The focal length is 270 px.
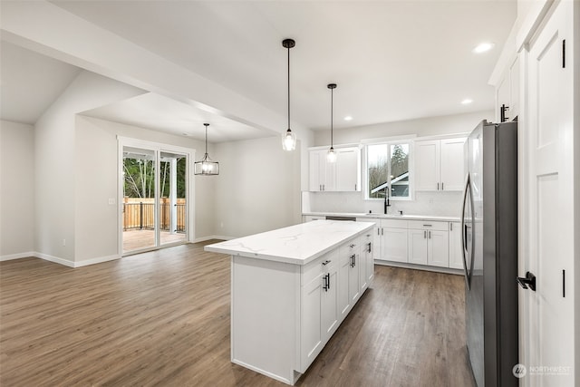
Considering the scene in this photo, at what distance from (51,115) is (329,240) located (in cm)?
607

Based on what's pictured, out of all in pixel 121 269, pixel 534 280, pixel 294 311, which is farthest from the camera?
pixel 121 269

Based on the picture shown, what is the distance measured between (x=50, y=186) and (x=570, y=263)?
7137mm

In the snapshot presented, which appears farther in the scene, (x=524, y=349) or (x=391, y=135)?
(x=391, y=135)

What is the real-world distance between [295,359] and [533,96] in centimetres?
206

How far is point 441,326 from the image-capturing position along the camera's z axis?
2.64m

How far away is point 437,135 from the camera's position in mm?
4832

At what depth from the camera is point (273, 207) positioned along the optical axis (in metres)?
6.70

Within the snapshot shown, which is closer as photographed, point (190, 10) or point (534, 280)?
point (534, 280)

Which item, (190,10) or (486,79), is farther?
(486,79)

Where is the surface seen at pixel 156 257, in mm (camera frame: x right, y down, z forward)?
(-2741, 1319, 5449)

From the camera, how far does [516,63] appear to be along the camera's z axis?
5.74 ft

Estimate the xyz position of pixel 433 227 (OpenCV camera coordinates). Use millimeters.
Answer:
(2430, 583, 4496)

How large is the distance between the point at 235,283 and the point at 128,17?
244 centimetres

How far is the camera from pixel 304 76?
136 inches

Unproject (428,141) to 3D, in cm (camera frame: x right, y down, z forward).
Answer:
(252, -94, 485)

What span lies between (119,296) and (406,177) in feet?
16.7

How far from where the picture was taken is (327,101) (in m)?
4.36

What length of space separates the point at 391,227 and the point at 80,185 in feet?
18.6

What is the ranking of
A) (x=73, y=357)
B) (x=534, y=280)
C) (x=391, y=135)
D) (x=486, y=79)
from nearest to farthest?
(x=534, y=280), (x=73, y=357), (x=486, y=79), (x=391, y=135)

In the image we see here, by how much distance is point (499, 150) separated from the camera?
1.50m

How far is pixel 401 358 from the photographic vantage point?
214 cm

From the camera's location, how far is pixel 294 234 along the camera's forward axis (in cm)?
283
